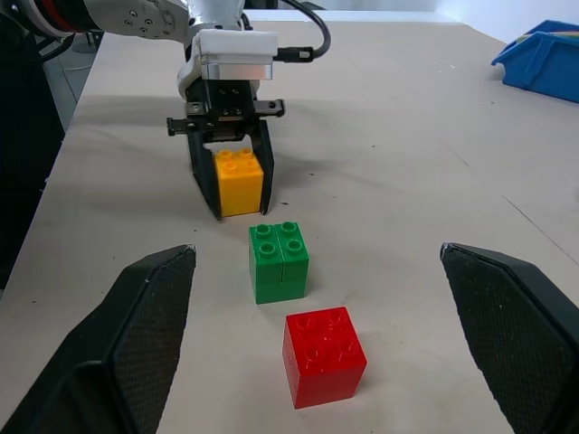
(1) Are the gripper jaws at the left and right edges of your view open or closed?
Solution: Open
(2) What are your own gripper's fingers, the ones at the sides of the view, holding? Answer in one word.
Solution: Nothing
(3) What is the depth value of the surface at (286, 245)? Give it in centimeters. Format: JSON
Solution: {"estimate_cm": 19.6}
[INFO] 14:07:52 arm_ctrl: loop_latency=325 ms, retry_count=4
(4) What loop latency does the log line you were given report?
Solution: The reported loop latency is 325 ms.
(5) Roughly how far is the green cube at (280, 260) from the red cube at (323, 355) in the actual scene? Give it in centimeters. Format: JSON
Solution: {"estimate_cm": 5.8}
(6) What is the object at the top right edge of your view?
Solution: A blue plastic bin
